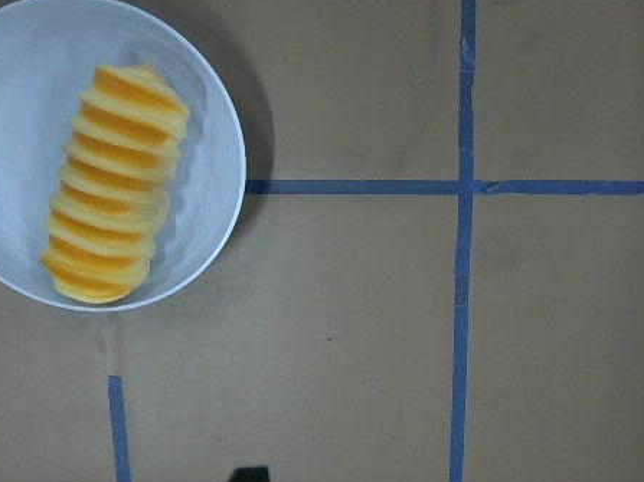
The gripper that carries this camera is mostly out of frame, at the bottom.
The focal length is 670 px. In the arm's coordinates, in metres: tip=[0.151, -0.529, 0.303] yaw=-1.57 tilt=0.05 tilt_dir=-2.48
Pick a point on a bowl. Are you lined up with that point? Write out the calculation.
Bowl: pixel (29, 58)
Spot straight below the gripper: (425, 254)
Gap right in the image ≈ -0.249 m
Gap up in the image ≈ 0.136 m
Image right, in the arm's axes = (cos(yaw), sin(yaw)) = (cos(-1.57), sin(-1.57)) = (0.001, -1.000)
Image up, in the arm's axes = (-sin(yaw), cos(yaw)) = (1.000, 0.001)
Move = gap right × image right + gap up × image up = -0.249 × (0.001, -1.000) + 0.136 × (1.000, 0.001) = (0.136, 0.249) m
Target = tip + move = (0.151, -0.529) + (0.136, 0.249) = (0.287, -0.280) m
Distance to move = √(0.136² + 0.249²) = 0.284 m
Lined up (within 0.02 m)? 0.284 ≥ 0.02, so no
